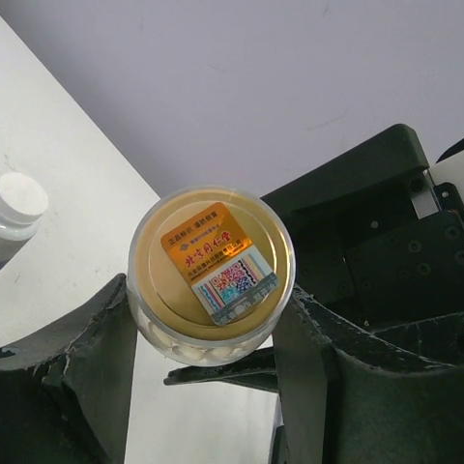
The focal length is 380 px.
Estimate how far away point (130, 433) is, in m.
0.096
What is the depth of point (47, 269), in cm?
36.2
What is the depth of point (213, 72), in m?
0.535
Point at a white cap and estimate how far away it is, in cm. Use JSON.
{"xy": [21, 197], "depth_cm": 27.3}
